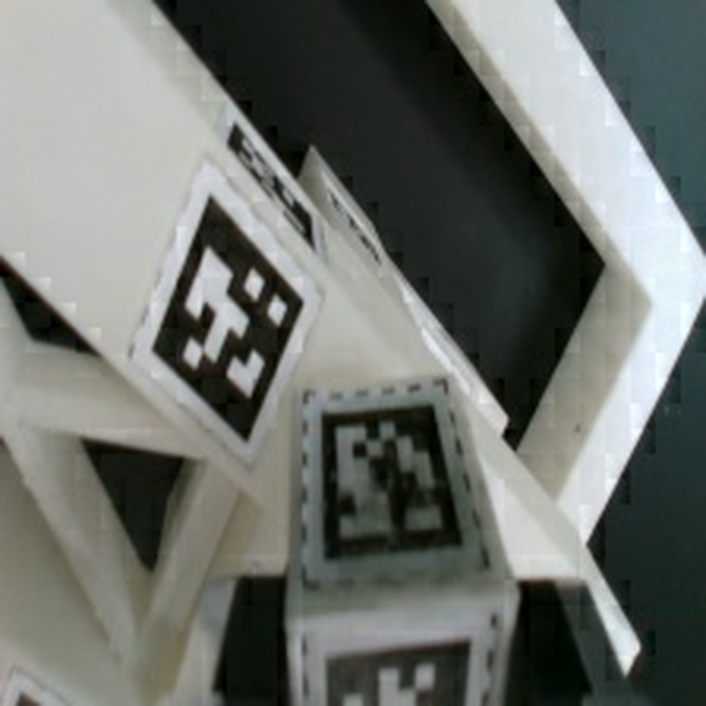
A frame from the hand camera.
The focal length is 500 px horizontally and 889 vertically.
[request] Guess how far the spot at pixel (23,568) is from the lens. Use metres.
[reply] about 0.132 m
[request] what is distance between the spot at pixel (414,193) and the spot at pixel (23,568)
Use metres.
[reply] about 0.144 m
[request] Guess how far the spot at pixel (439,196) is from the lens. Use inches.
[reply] about 7.8 in
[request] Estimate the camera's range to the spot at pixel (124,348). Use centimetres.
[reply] about 10.3 cm
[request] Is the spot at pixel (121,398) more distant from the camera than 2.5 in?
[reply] yes
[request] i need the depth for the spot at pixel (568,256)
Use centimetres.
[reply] about 21.3 cm
